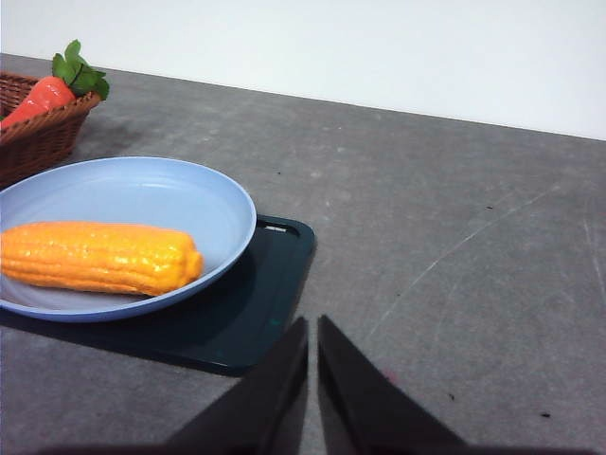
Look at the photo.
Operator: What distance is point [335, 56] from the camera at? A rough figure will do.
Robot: Point [335, 56] sits about 67 cm away.
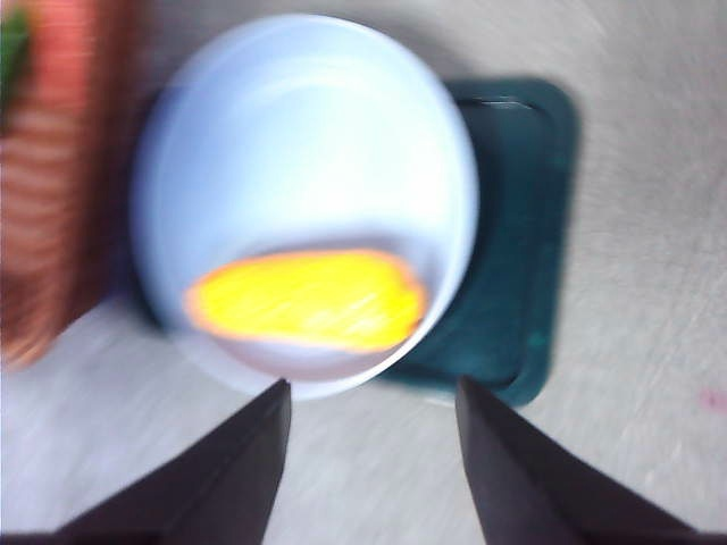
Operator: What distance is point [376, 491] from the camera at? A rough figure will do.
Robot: Point [376, 491] sits about 28 cm away.
